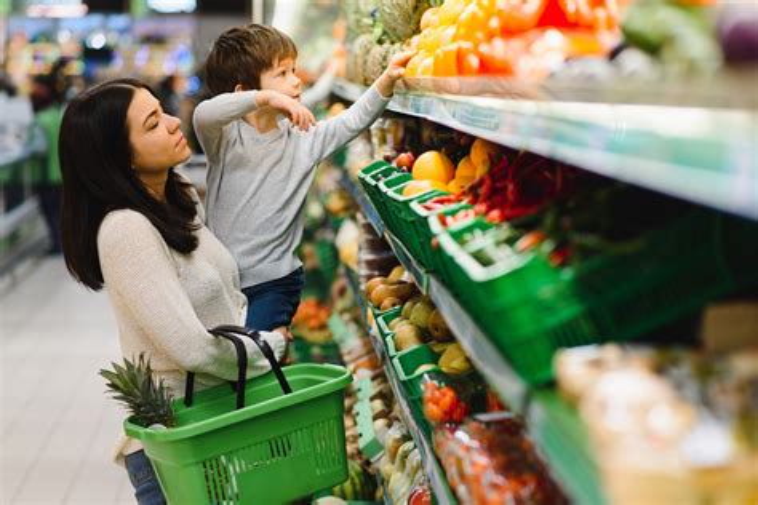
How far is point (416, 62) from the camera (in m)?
3.225
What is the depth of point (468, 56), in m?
2.539
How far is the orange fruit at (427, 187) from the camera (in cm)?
297.1
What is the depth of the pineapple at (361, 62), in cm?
497.7
